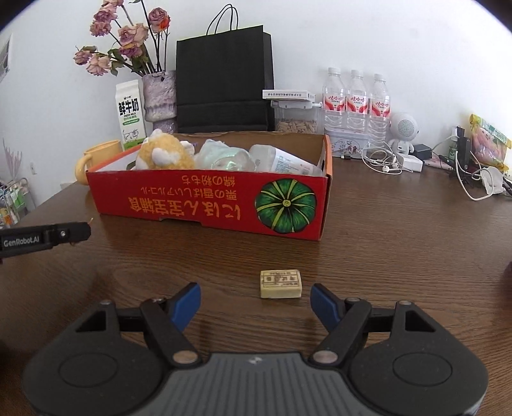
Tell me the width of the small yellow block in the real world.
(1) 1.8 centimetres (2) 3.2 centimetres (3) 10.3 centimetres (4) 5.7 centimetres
2
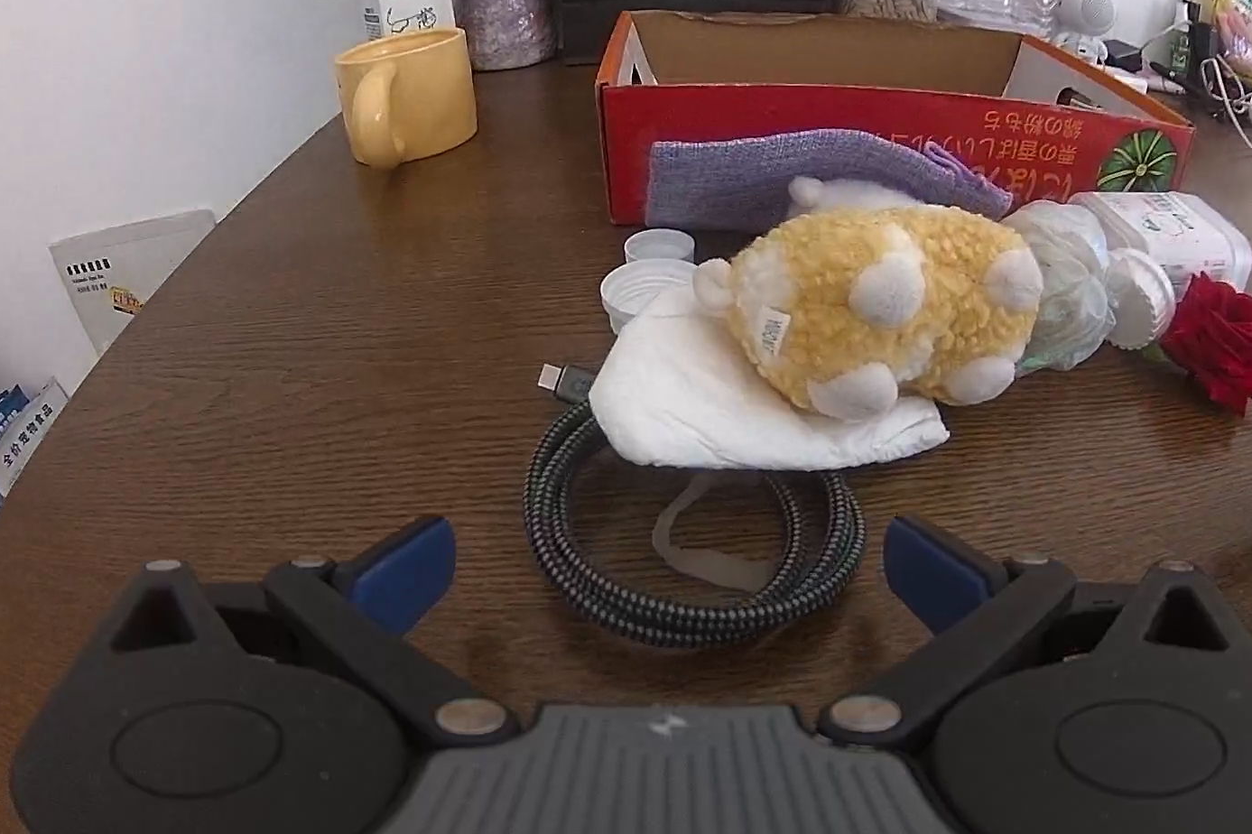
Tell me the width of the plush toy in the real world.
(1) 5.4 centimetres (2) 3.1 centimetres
1
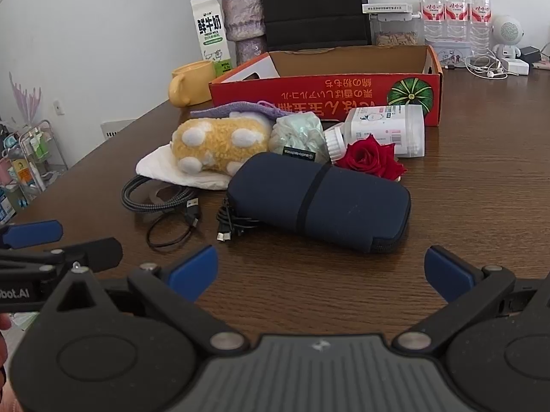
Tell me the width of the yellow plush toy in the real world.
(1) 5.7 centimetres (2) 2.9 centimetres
1
